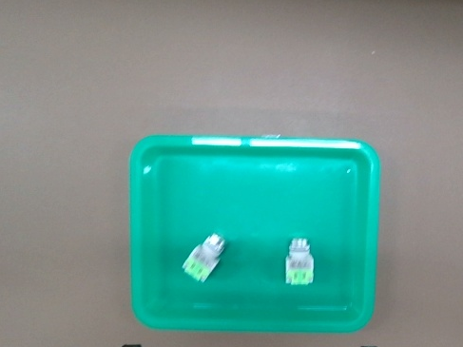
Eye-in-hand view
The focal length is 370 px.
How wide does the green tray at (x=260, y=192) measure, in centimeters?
Around 33 cm across.
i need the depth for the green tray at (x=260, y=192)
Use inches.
20 in.
